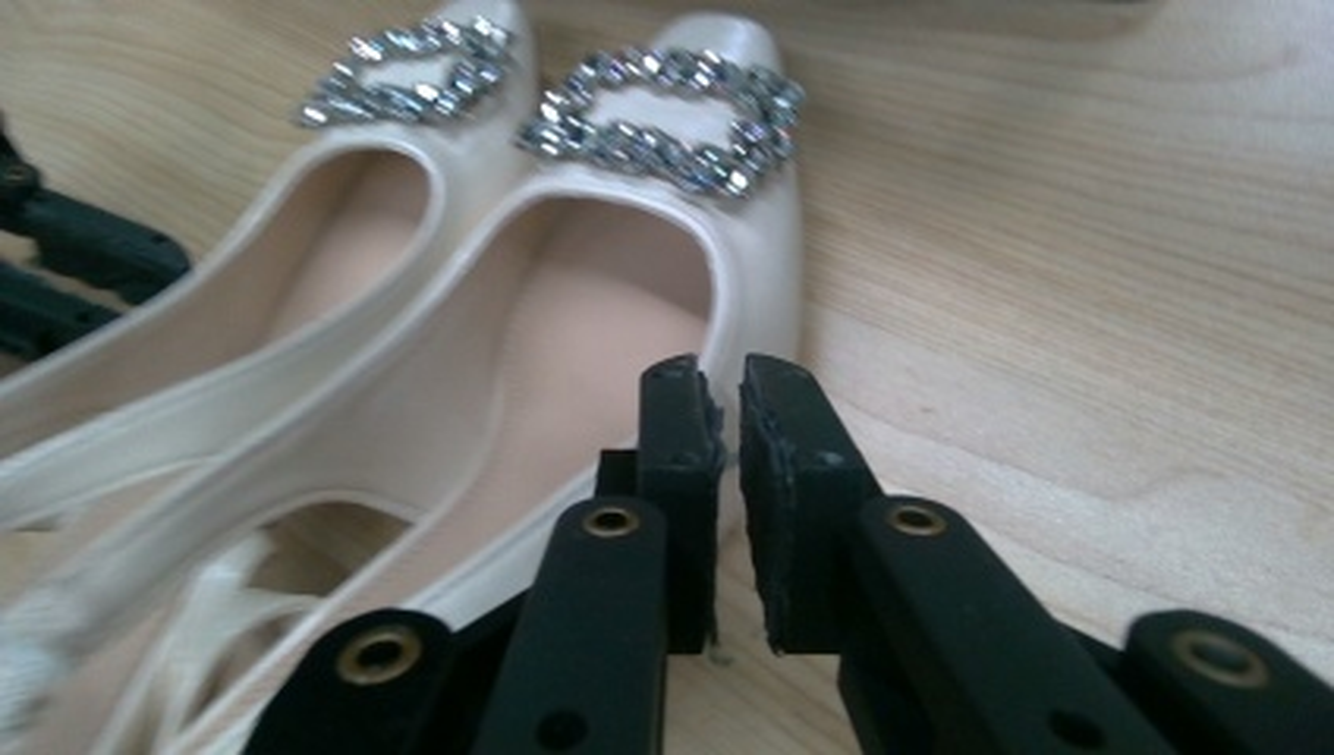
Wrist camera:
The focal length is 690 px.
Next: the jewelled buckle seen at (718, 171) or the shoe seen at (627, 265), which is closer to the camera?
The jewelled buckle sits closer.
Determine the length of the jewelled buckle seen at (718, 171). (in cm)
Probably 5.4 cm.
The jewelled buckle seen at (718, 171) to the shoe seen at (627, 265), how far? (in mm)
Somewhere around 55 mm.
